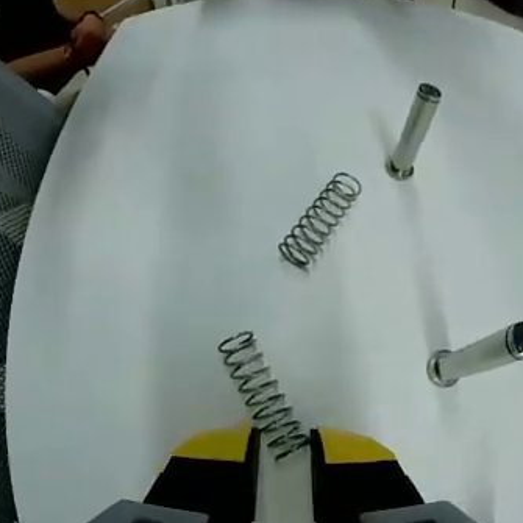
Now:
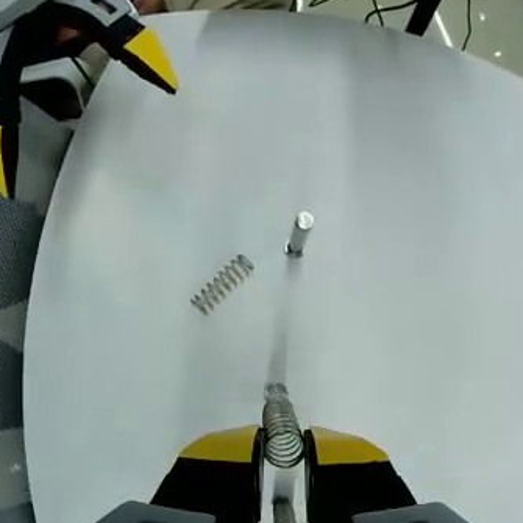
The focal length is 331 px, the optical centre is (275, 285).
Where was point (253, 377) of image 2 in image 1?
[407, 350]
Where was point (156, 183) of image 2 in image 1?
[188, 131]
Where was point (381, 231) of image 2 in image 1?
[478, 148]
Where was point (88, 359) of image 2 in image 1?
[109, 387]
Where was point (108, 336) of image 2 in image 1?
[141, 340]
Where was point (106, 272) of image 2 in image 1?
[129, 245]
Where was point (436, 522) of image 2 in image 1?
on the gripper
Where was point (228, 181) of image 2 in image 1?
[285, 115]
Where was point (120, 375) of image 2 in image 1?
[172, 403]
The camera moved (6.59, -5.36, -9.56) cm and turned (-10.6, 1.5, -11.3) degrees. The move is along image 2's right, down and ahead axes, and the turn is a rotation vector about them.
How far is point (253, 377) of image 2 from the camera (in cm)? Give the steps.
Match in image 1: (407, 350)
Lens distortion: too large to triangulate
Depth by eye ≈ 23.6 cm
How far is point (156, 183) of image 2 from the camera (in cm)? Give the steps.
Match in image 1: (188, 131)
Lens distortion: too large to triangulate
Depth by eye ≈ 26.3 cm
